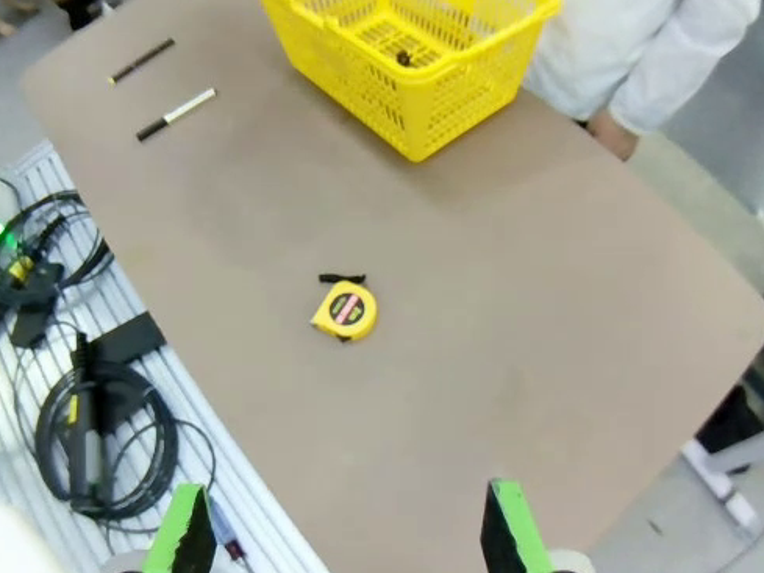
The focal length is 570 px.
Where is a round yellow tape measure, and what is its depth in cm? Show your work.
Location: (347, 311)
Edge pixels: (344, 277), (344, 339)
Span in pixels = 339 - 277 = 62 px
Physical span ≈ 7.2 cm
Depth = focal length · physical span / span in pixels = 570 · 7.2 / 62 = 66.2 cm
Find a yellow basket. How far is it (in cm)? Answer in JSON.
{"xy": [416, 33], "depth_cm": 78.2}
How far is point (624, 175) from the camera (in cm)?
61.9
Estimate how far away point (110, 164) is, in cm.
84.5
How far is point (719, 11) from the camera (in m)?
0.473
